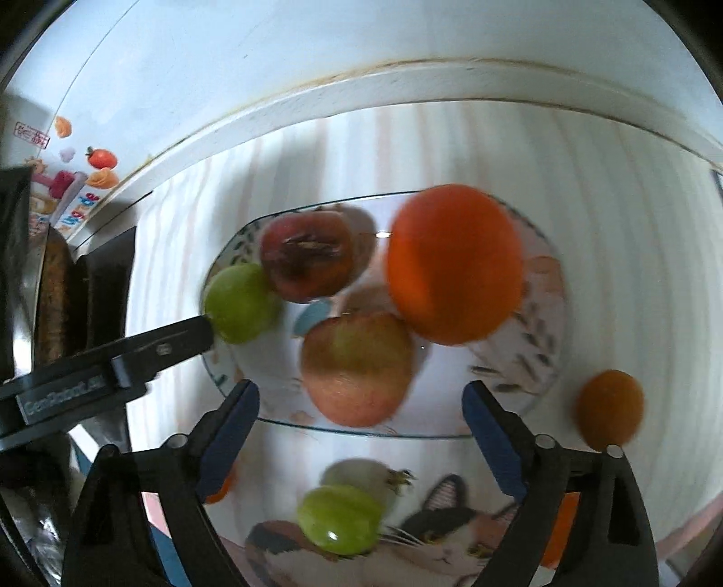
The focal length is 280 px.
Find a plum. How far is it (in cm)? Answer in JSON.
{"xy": [307, 249], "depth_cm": 14.7}
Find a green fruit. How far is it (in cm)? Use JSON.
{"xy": [340, 518], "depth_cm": 14.1}
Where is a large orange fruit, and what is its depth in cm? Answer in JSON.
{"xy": [455, 247], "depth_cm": 11.1}
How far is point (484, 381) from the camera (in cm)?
16.2
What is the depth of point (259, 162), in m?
0.254
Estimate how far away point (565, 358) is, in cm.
15.4
